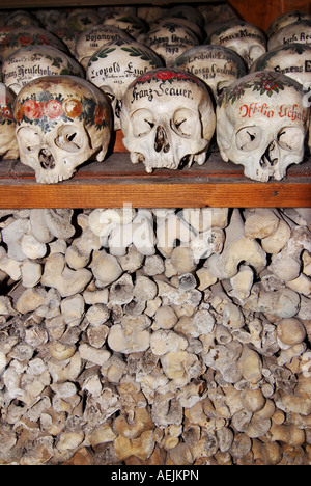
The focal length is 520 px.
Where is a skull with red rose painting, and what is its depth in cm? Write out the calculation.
Location: (61, 126)
Endpoints: (44, 183), (76, 77)
Span in pixels = √((76 - 44)² + (183 - 77)²) = 111 px
Physical span ≈ 15.5 cm
Depth = focal length · physical span / span in pixels = 520 · 15.5 / 111 = 72.6 cm
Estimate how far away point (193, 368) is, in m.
0.849
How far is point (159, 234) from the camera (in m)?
0.810
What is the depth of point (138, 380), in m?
0.859
